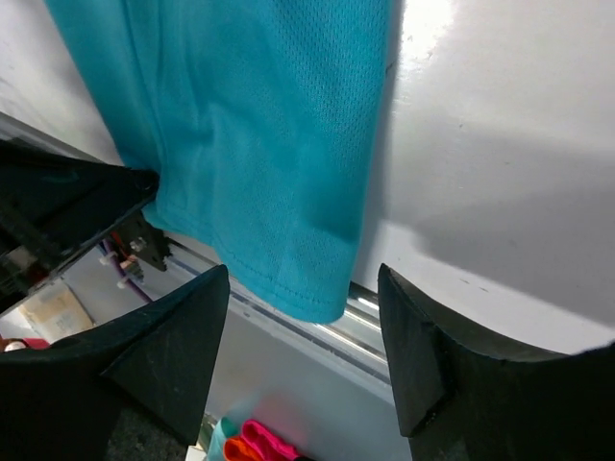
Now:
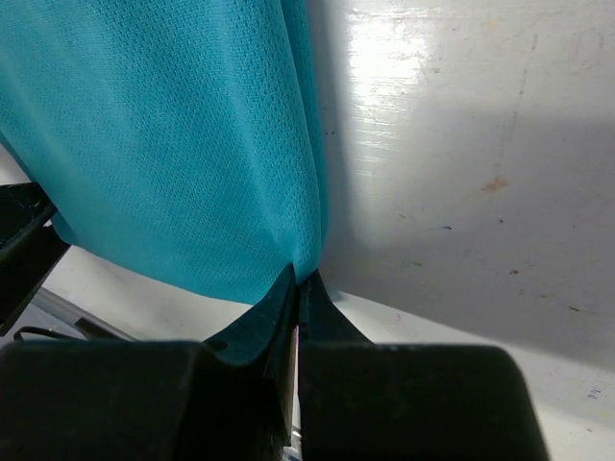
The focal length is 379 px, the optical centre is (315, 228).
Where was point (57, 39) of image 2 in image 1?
out of view
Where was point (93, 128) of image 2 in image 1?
out of view
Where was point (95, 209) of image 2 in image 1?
out of view
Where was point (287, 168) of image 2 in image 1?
moved
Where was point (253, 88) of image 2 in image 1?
moved
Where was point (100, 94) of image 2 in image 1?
out of view
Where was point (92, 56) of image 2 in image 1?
out of view
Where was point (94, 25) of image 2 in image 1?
out of view
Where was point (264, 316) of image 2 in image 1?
on the gripper
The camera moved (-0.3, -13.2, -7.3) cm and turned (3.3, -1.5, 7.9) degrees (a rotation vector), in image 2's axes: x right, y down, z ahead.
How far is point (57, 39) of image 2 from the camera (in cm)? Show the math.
In image 1: out of view, so can't triangulate
Depth: about 12.2 cm
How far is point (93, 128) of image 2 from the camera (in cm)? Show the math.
In image 1: out of view, so can't triangulate
Depth: about 14.2 cm
